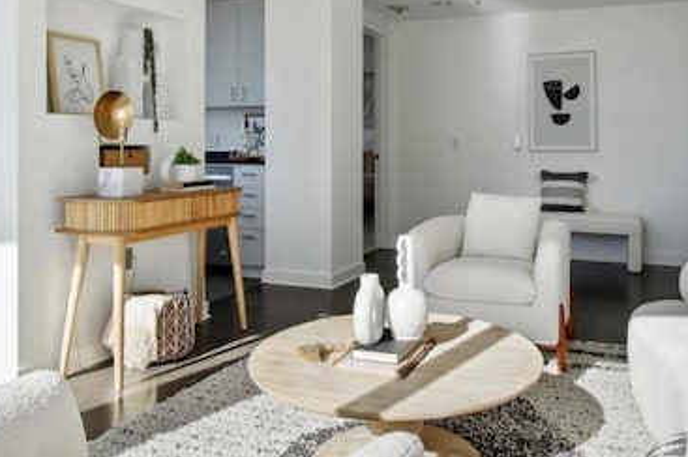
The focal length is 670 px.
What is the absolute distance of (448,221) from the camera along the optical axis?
12.7 ft

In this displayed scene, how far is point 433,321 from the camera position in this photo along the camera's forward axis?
261cm

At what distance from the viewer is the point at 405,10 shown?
6.22 m

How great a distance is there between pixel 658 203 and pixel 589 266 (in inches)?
36.1

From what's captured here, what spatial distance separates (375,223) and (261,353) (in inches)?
191

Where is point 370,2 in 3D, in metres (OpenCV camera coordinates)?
(0.24, -2.07, 5.94)

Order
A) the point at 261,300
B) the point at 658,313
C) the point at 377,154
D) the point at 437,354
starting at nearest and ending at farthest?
the point at 437,354
the point at 658,313
the point at 261,300
the point at 377,154

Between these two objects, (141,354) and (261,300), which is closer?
(141,354)

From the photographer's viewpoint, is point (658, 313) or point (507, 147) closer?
point (658, 313)

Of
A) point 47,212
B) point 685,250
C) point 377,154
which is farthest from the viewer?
point 377,154

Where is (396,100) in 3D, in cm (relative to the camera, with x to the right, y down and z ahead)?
(56, -137, 696)

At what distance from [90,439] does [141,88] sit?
1.95 meters

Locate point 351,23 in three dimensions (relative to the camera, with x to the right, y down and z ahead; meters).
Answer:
(0.06, -1.68, 5.31)

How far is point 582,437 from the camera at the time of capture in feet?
7.96

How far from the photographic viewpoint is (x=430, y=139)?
22.4 ft

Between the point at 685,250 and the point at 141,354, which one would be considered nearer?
the point at 141,354

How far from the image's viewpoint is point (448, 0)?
5.80m

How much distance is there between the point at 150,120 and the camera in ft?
12.4

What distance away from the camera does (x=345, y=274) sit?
5296 millimetres

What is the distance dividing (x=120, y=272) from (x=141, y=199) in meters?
0.35

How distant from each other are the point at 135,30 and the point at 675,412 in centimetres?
332

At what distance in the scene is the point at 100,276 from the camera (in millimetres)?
3468

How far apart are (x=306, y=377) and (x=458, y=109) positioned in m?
5.09
